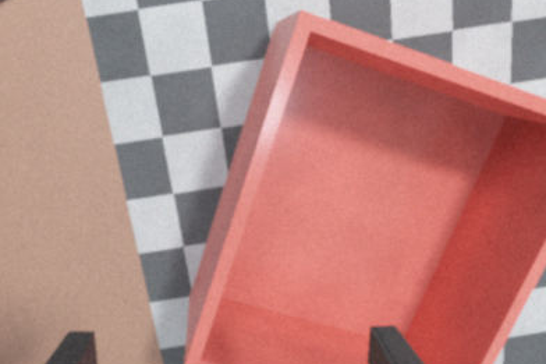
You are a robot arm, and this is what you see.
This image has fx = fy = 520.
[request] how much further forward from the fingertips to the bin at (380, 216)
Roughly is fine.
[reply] 19 cm
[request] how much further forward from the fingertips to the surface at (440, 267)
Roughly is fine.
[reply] 18 cm
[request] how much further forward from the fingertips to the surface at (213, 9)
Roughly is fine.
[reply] 18 cm
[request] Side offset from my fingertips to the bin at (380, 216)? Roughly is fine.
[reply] Right by 10 cm
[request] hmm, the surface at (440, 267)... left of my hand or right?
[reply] Right
